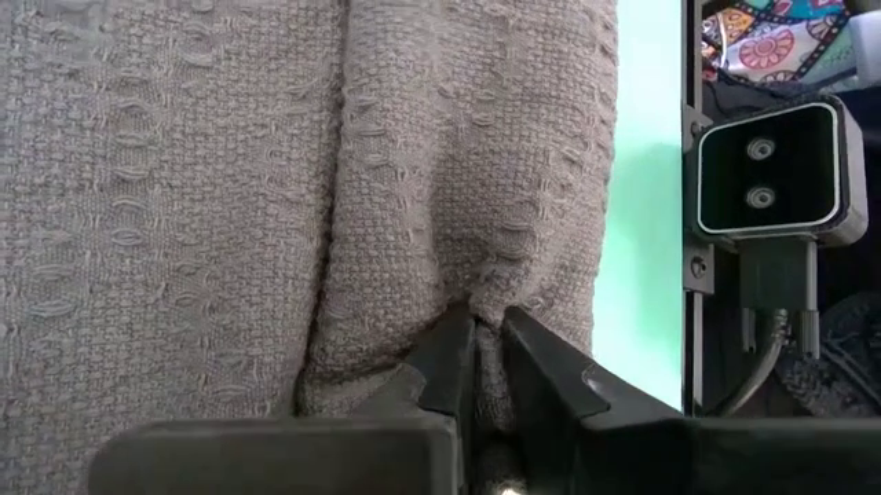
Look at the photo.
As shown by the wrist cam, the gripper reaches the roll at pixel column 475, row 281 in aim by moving up.
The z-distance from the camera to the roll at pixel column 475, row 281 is 0.105 m.
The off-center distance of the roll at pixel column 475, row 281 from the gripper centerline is 0.003 m left.
